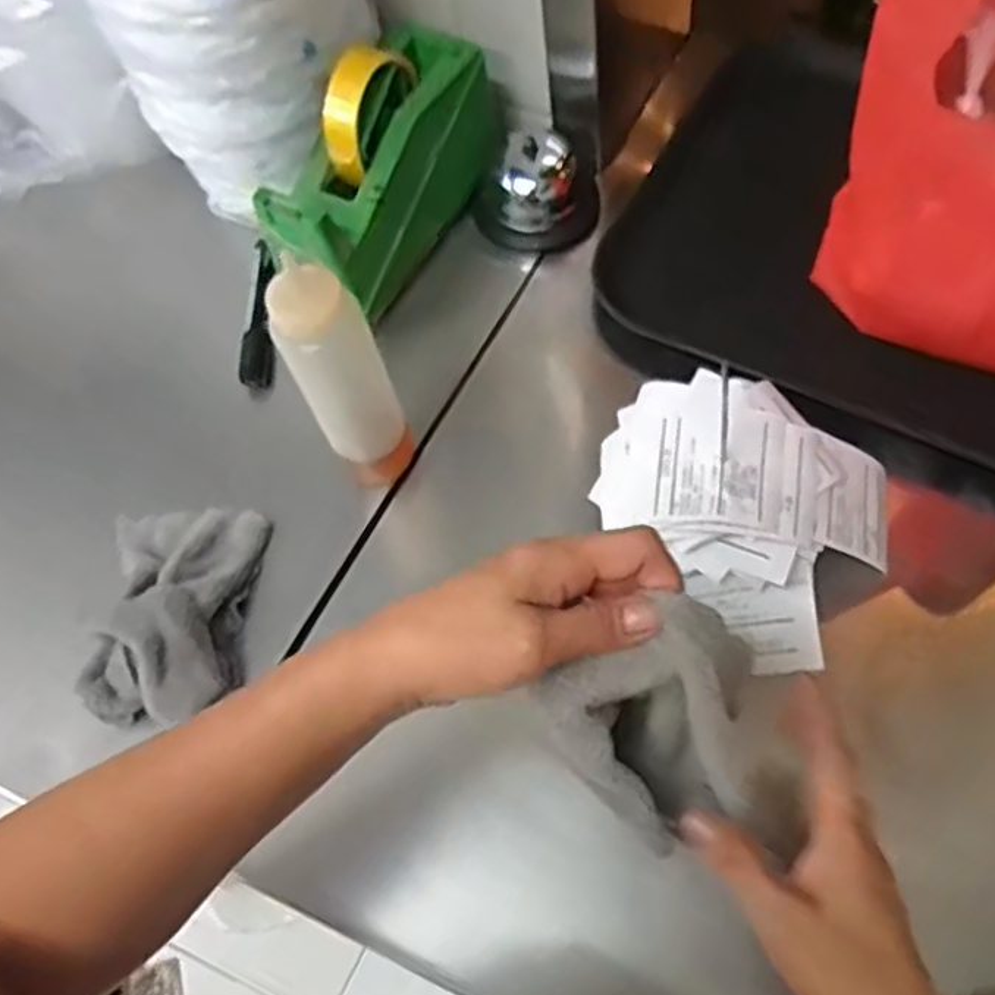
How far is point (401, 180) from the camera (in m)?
0.56
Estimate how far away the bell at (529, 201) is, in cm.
65.4
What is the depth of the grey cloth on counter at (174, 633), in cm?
52.8
